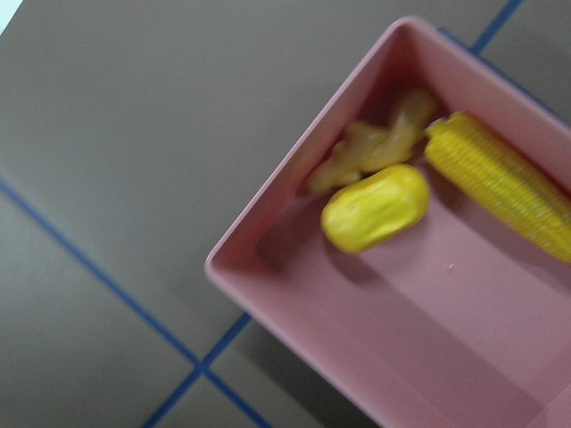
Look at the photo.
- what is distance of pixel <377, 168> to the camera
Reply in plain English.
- The camera is 36cm from pixel <377, 168>.
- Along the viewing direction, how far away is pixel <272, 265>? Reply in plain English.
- Around 40cm.
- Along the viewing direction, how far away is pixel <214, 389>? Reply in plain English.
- I'd estimate 42cm.
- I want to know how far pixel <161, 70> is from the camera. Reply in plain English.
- Close to 41cm.
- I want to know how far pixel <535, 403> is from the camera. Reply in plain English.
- Roughly 37cm.
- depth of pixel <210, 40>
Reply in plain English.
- I'd say 40cm.
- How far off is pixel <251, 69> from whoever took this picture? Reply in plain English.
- Looks like 40cm.
